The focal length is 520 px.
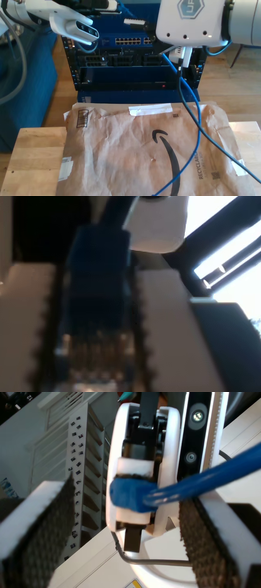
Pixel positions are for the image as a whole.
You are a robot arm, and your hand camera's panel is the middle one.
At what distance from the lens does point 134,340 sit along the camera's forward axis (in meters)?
0.099

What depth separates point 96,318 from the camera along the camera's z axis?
109 mm

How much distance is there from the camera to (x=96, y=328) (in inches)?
4.20

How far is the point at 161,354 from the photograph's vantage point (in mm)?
93

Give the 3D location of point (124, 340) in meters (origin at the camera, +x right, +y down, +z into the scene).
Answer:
(-0.001, 0.010, 0.108)

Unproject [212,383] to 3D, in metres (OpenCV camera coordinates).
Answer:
(0.013, 0.014, 0.083)

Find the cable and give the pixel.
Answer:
[95,266]

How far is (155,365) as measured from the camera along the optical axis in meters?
0.089

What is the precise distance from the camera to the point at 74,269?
0.121 m

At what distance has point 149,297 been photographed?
0.109 metres

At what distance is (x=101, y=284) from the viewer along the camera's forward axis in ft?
0.383
